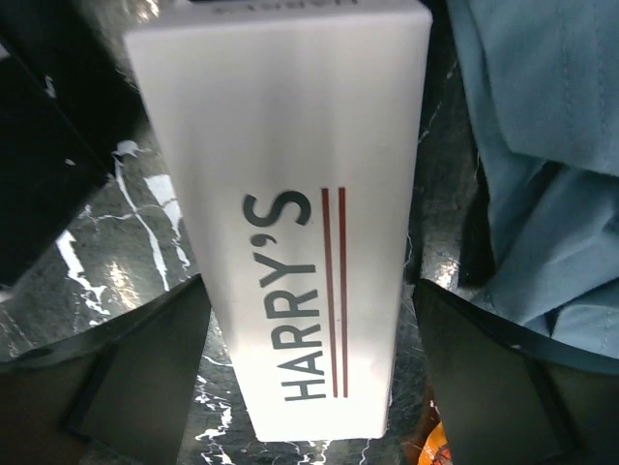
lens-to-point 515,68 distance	0.09 m
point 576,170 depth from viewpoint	0.10 m
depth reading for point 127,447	0.08 m
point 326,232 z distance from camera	0.10 m
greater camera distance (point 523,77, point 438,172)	point 438,172
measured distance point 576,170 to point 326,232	0.07 m
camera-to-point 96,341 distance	0.08 m
